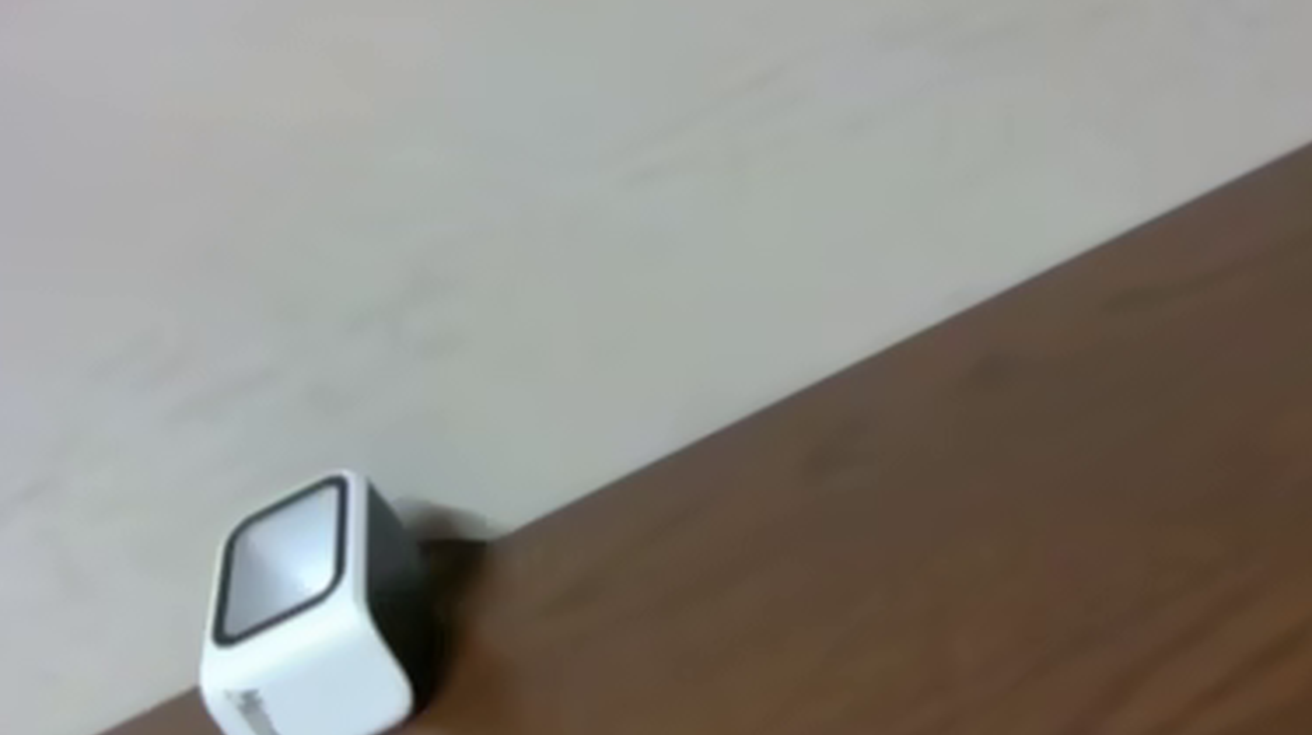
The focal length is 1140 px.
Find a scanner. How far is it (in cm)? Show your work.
Position in the image: (316, 617)
Opposite edges: (200, 681), (429, 567)
Size in the image = √((429 - 200)² + (681 - 567)²) = 256 px
True size ≈ 11.9 cm
Distance = focal length · true size / size in the image = 1140 · 11.9 / 256 = 53.0 cm
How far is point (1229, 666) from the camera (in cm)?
33.0
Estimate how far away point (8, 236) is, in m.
0.529
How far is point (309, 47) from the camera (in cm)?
50.5
